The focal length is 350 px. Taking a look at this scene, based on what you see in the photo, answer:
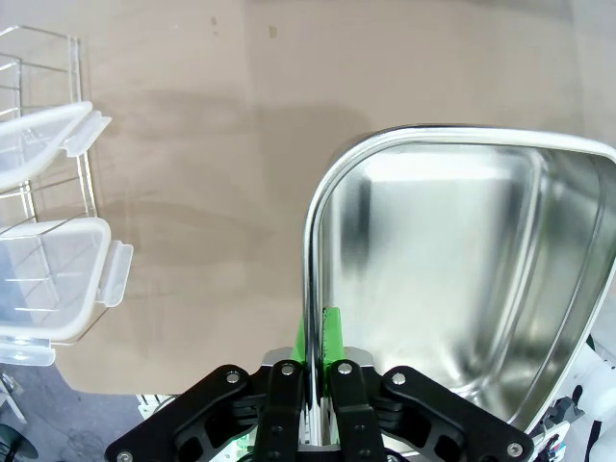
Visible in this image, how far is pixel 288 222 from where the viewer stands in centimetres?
35.7

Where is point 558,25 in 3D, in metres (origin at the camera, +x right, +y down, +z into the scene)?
(0.329, -0.271, 0.309)

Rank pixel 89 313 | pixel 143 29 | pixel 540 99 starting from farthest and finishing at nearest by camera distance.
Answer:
pixel 540 99 → pixel 143 29 → pixel 89 313

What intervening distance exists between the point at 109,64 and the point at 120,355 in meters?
0.35

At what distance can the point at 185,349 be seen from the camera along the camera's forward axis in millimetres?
392

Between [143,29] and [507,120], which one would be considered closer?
[143,29]

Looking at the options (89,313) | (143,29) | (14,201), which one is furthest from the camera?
(14,201)

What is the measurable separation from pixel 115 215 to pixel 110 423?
68.83 inches

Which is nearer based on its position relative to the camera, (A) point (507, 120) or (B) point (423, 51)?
(B) point (423, 51)

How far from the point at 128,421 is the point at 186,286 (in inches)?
64.35

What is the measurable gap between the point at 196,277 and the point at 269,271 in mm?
81

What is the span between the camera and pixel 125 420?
4.774ft

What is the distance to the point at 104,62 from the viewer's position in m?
0.28

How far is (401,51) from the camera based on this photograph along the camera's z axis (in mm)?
312

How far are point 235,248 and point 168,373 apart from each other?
20.0 centimetres

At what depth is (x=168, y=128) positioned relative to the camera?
0.31m

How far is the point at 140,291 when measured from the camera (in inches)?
14.30

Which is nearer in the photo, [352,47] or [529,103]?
[352,47]

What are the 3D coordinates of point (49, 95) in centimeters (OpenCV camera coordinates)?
(-28.1, -14.9, 28.4)

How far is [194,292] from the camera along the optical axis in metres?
0.37

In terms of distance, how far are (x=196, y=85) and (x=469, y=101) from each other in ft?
0.94

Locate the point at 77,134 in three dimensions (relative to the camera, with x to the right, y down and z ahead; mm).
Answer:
(-166, -71, 206)

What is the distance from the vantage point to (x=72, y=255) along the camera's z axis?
272 mm
